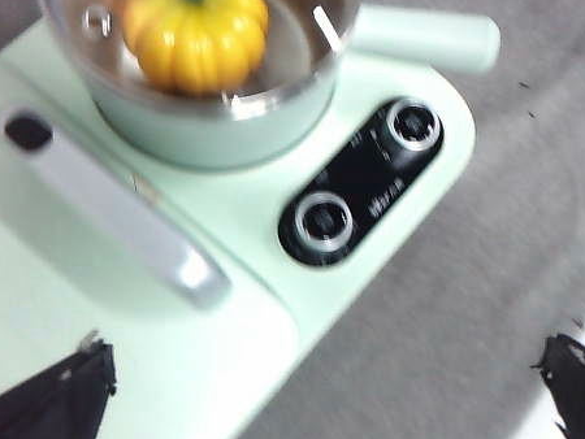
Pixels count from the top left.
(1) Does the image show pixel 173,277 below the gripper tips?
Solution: no
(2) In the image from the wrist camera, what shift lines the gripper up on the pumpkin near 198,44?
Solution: 0.072 m left; 0.046 m up
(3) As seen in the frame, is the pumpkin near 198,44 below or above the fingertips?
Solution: above
